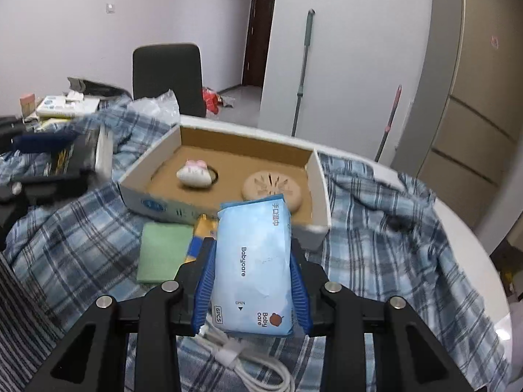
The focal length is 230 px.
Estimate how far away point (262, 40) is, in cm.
339.7
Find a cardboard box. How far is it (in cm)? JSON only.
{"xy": [251, 152], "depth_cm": 38.2}
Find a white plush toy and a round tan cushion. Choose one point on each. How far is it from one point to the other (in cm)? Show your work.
White plush toy: at (194, 174), depth ≈ 29.1 cm
Round tan cushion: at (260, 185), depth ≈ 30.4 cm
Offset across the image ≈ 8.7 cm
Depth offset = 30.4 − 29.1 = 1.3 cm
Total distance = √(offset across the image² + depth offset²) = √(8.7² + 1.3²) = 8.8 cm
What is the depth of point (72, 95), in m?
0.415
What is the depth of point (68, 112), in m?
0.383
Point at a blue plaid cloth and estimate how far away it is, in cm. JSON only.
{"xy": [386, 246], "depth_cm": 25.5}
